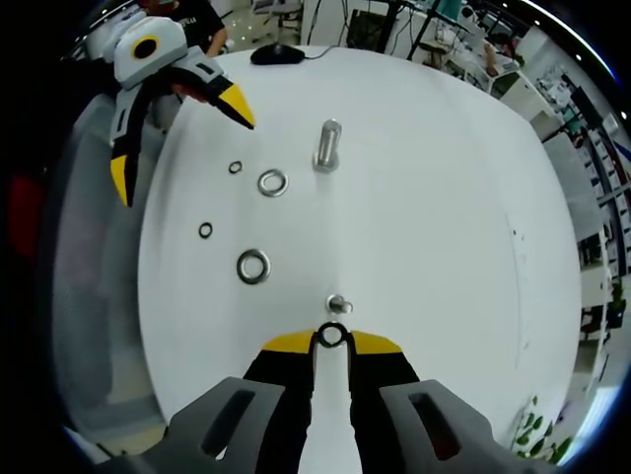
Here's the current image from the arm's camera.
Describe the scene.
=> A white table holds two metal bolts and several metal rings of different sizes. Two grippers with yellow and black fingers are in view, one at the bottom and one at the upper left. A busy indoor workspace with desks and equipment is in the background.
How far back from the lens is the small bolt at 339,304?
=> approx. 19.7 centimeters
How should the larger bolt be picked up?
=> Grip its shaft from both sides.
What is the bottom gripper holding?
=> It has a small dark ring between its fingertips.
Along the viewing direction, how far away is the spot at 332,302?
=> approx. 20.3 centimeters
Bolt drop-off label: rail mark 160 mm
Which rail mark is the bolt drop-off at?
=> The bolt drop-off is at the 160 mm rail mark.
